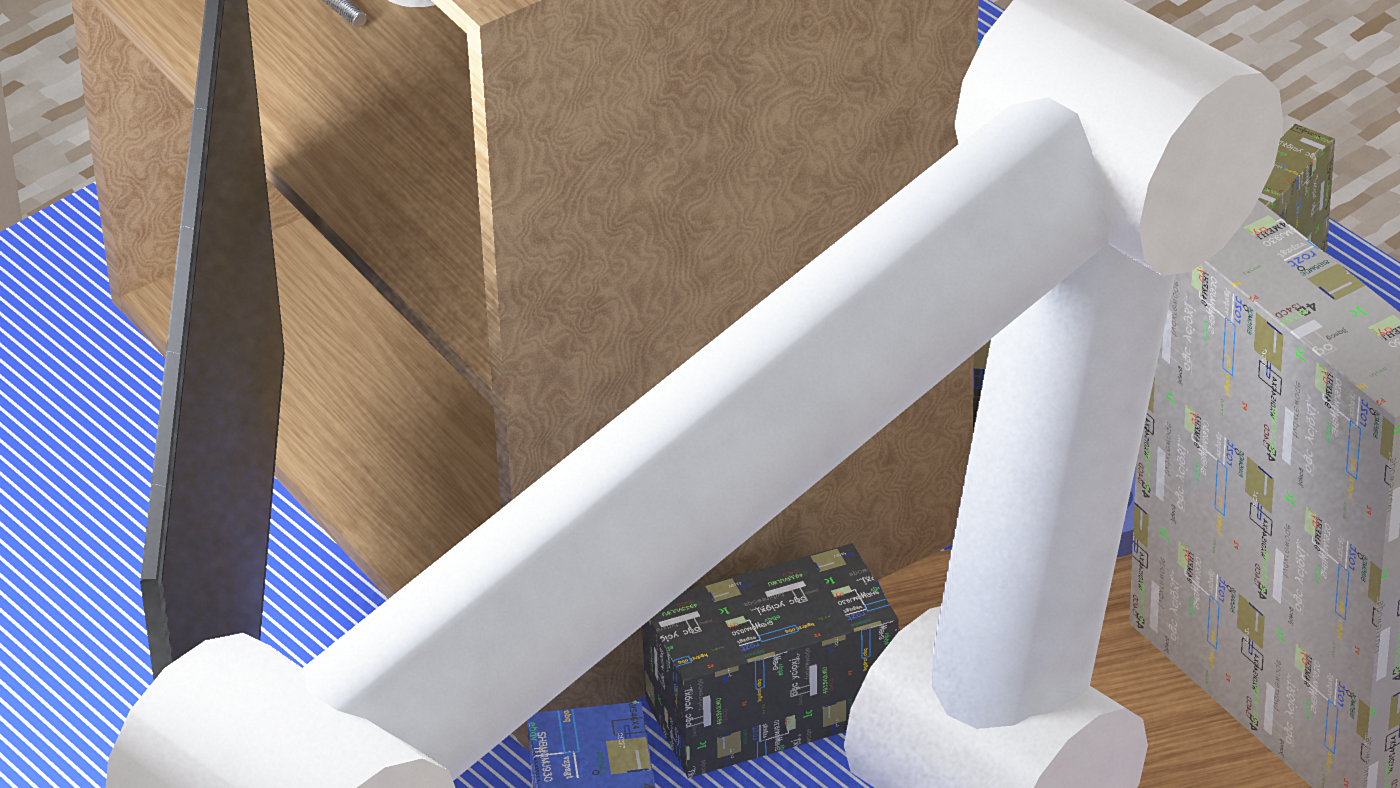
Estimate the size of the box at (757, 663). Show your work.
True size ~ 15.0 cm
Edges: (645, 696), (898, 622)
Apparent size = sqrt((898 - 645)**2 + (696 - 622)**2) = 264 px
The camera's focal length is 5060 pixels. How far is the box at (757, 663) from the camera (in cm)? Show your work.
Distance = focal length * true size / apparent size = 5060 * 15.0 / 264 = 287.5 cm
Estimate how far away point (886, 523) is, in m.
2.871
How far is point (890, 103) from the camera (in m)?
2.674
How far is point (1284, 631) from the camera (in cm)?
272.0
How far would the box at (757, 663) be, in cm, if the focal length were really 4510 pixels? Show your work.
Distance = focal length * true size / apparent size = 4510 * 15.0 / 264 = 256.2 cm
